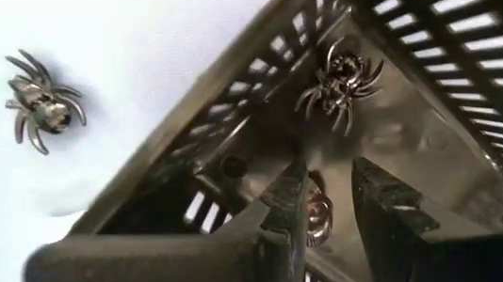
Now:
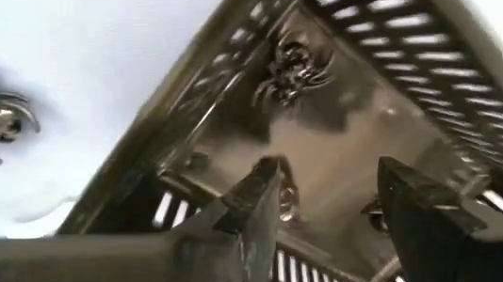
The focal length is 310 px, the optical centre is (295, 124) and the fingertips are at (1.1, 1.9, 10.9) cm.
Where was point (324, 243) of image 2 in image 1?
[352, 271]
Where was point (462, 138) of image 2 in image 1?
out of view
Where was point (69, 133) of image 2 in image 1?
[110, 129]
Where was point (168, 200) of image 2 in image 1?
[199, 201]
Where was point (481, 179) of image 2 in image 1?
out of view
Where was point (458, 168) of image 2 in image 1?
out of view
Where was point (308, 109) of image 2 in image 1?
[351, 122]
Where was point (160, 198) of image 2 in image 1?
[192, 198]
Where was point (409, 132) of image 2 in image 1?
[453, 159]
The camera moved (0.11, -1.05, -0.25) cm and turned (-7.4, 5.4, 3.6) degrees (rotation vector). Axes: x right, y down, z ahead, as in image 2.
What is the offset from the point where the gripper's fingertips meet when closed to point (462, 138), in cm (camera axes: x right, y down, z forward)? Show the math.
Match in image 1: out of view, so can't triangulate
Depth by eye ≈ 13.0 cm
Right of the camera = (x - centre x) * depth / focal length = (462 - 295) * 13.0 / 310 = 7.0 cm
Down from the camera = (y - centre y) * depth / focal length = (138 - 124) * 13.0 / 310 = 0.6 cm
Offset = (right, down, depth) - fingertips = (7.0, 0.6, 13.0) - (1.1, 1.9, 10.9) = (5.9, -1.3, 2.1) cm
Would the fingertips close on that exact spot? no
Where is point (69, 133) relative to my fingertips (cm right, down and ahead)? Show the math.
Match in image 1: (110, 129)
Lens distortion: small
Corrected for the turn = (110, 129) rotated by (7.4, -5.4, -3.6) degrees = (66, 101)
Shift in y = 101 - 133 = -32 px
Pixels from centre = 101 - 124 = -23 px
Depth = (focal length * move down - pixels from centre * move ahead) / shift = (310 * (-1.05) - (-23) * (-0.25)) / (-32) = (-325.5 - 5.75) / (-32) = -331.25 / (-32) = 10.4 cm
Right of the camera = (x - centre x) * depth / focal length = (69 - 295) * 10.4 / 310 = -7.6 cm
Down from the camera = (y - centre y) * depth / focal length = (133 - 124) * 10.4 / 310 = 0.3 cm
Offset = (right, down, depth) - fingertips = (-7.6, 0.3, 10.4) - (1.1, 1.9, 10.9) = (-8.7, -1.6, -0.5) cm
Would the fingertips close on that exact spot? no
